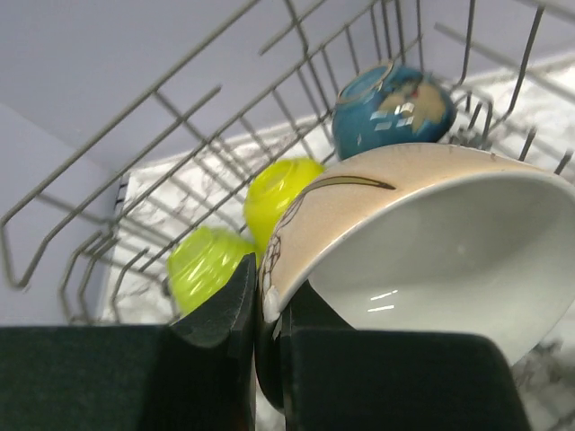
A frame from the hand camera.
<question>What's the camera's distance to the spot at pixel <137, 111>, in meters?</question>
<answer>about 0.488m</answer>
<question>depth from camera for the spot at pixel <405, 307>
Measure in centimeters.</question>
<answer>about 16.4cm</answer>
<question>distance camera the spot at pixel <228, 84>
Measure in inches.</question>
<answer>about 17.6in</answer>
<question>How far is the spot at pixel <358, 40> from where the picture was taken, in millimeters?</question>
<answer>about 374mm</answer>
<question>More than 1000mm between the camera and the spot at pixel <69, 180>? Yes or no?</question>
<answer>no</answer>
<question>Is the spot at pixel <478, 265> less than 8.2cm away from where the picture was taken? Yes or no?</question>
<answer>no</answer>
